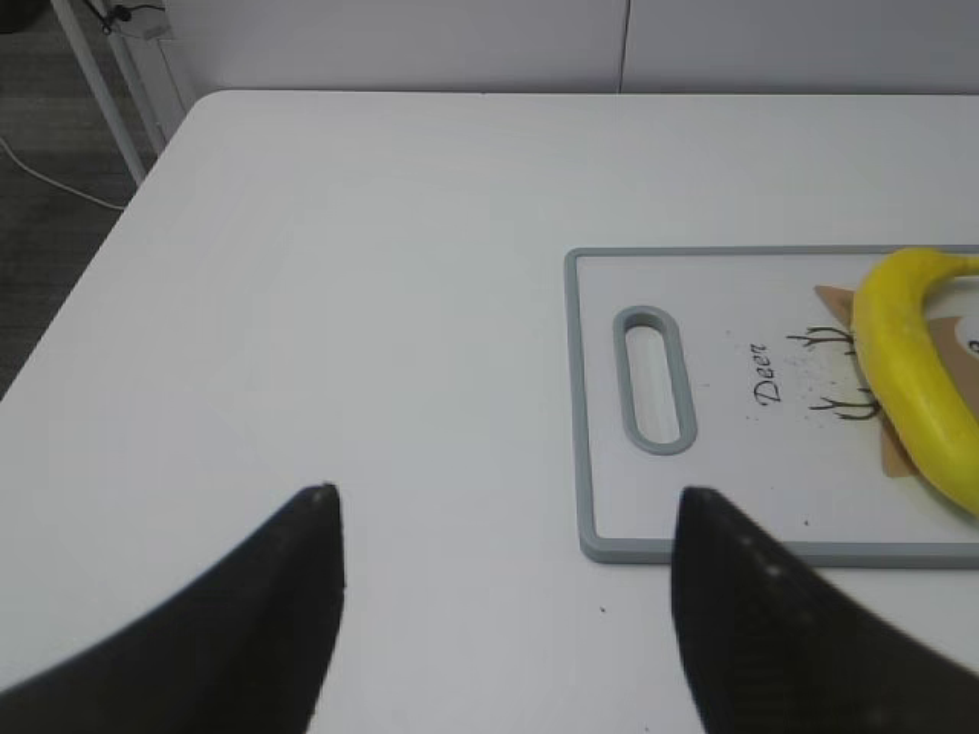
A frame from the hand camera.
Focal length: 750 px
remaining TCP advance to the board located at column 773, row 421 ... 27.1 cm
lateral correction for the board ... right
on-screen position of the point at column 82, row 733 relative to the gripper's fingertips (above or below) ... below
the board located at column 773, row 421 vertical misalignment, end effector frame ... 11.1 cm down
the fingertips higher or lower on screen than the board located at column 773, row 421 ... lower
